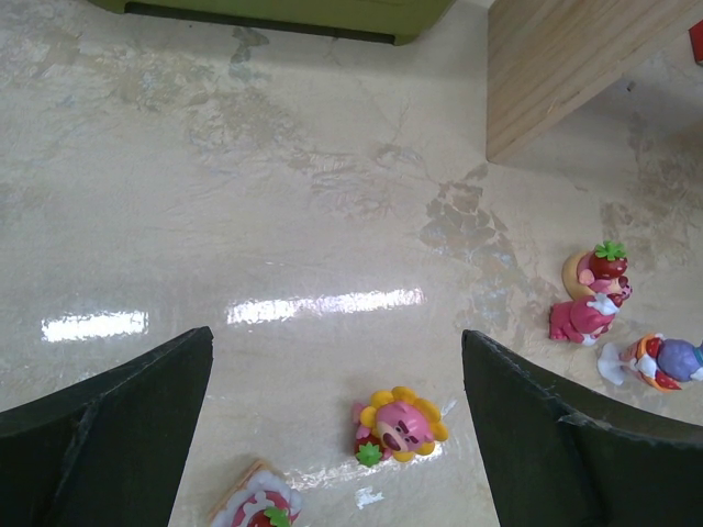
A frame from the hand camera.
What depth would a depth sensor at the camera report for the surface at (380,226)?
14.4 inches
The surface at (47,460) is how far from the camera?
2.6 inches
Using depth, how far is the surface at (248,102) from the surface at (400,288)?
7.8 inches
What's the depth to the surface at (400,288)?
14.1 inches
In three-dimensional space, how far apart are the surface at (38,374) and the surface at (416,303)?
10.5 inches
